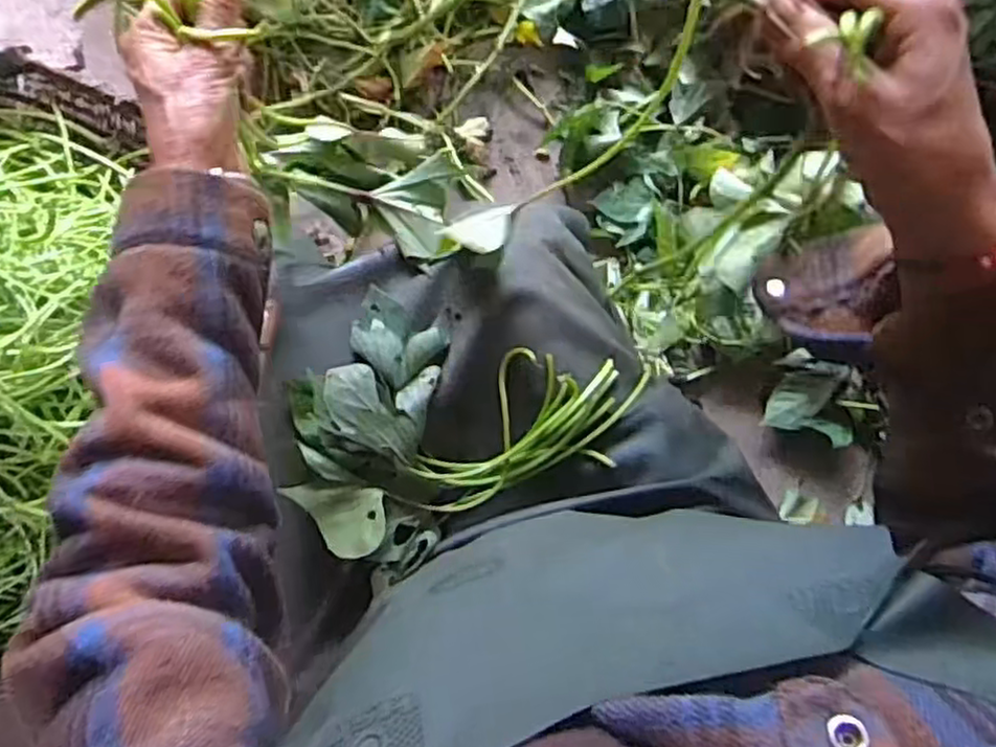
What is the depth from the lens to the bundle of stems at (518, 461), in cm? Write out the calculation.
Edges: (417, 456), (649, 383)
Physical size across the line of sight ≈ 17.5 cm
Apparent size = √((649 − 417)² + (456 − 383)²) = 243 px
Focal length ≈ 740 px
Distance from the camera = focal length × physical size ÷ apparent size = 740 × 17.5 ÷ 243 = 53.3 cm
